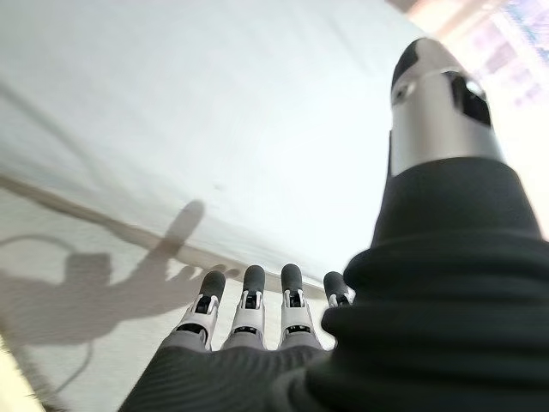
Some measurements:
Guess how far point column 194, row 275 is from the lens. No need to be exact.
Approximately 28 centimetres
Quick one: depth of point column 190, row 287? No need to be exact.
Approximately 28 centimetres
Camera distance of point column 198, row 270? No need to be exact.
Approximately 29 centimetres
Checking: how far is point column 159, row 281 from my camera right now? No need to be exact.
Approximately 28 centimetres
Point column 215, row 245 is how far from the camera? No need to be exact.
Approximately 28 centimetres
